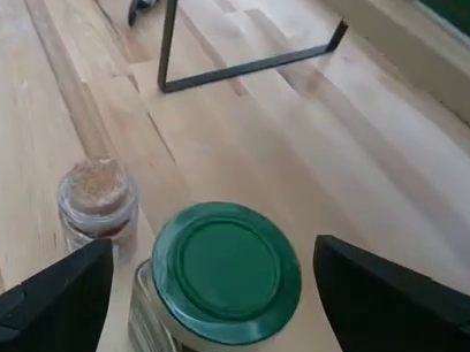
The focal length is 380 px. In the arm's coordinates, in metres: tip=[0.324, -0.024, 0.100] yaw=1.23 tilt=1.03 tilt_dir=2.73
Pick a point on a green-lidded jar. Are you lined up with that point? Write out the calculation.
Green-lidded jar: at (218, 291)
Where the gripper would land if lowered vertically: (218, 254)
Gap right in the image ~ -0.001 m
Gap up in the image ~ -0.012 m
Image right, in the arm's axes = (cos(yaw), sin(yaw)) = (cos(1.23), sin(1.23)) = (0.334, 0.942)
Image up, in the arm's axes = (-sin(yaw), cos(yaw)) = (-0.942, 0.334)
Move = gap right * image right + gap up * image up = -0.001 * (0.334, 0.942) + (-0.012) * (-0.942, 0.334) = (0.011, -0.005) m
New position = tip + move = (0.324, -0.024) + (0.011, -0.005) = (0.335, -0.029) m
Distance to move = sqrt(0.011**2 + (-0.005)**2) = 0.012 m
Lined up (within 0.02 m)? 0.012 < 0.02, so yes
